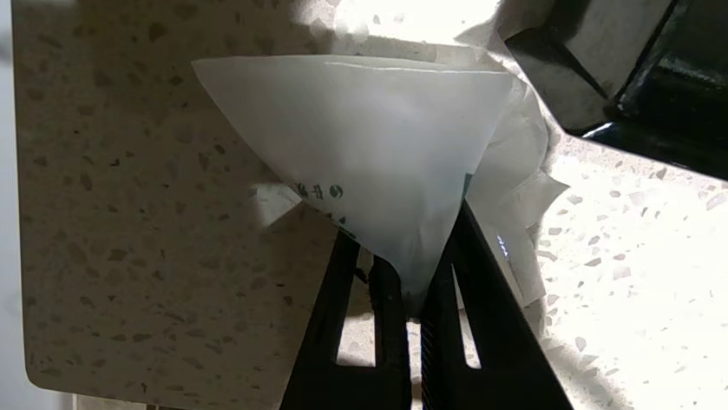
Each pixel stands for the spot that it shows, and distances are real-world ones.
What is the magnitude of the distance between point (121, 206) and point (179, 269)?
0.069 feet

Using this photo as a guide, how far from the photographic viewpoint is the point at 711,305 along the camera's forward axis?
165 millimetres

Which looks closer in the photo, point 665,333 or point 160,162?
point 160,162

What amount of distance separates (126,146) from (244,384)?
7.5cm

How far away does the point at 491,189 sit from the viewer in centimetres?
13.1

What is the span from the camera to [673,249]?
0.156 metres

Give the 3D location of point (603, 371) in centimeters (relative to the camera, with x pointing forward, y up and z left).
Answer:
(17.4, -5.2, -7.4)

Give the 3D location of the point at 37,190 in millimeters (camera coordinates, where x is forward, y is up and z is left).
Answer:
(129, 3, 75)

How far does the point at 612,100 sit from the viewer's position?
85 mm

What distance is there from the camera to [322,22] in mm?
115

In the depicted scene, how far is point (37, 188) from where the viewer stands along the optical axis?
128 millimetres

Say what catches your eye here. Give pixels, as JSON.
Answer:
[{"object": "short translucent pouch", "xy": [366, 143]}]

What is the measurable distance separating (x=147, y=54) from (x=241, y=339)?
0.078 meters

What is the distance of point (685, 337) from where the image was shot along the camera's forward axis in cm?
16.9

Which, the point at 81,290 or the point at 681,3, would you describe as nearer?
the point at 681,3

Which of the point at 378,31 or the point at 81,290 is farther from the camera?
the point at 81,290

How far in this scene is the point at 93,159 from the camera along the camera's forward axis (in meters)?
0.126

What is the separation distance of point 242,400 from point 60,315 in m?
0.055
